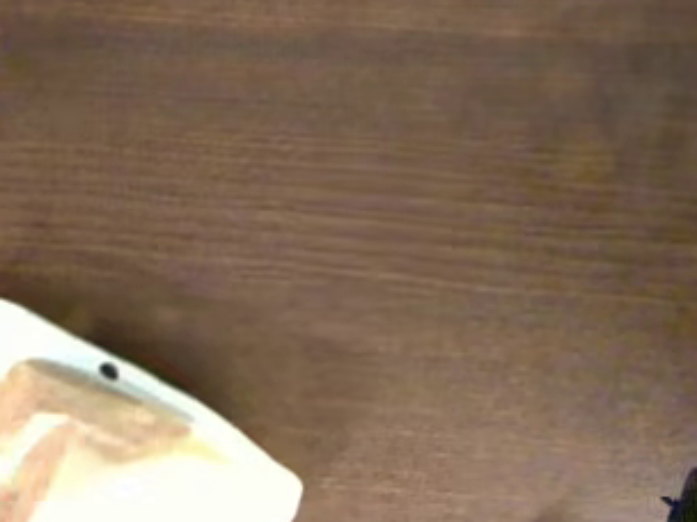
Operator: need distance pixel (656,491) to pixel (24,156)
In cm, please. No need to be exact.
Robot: Estimated: 27 cm.
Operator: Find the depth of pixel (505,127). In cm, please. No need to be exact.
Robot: I'd estimate 30 cm.
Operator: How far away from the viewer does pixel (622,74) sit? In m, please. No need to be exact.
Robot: 0.30 m.
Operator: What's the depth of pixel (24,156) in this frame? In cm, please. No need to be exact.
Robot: Estimated at 30 cm.
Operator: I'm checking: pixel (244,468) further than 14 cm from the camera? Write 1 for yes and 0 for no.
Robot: 1
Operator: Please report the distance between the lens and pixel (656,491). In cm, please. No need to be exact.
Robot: Somewhere near 27 cm.
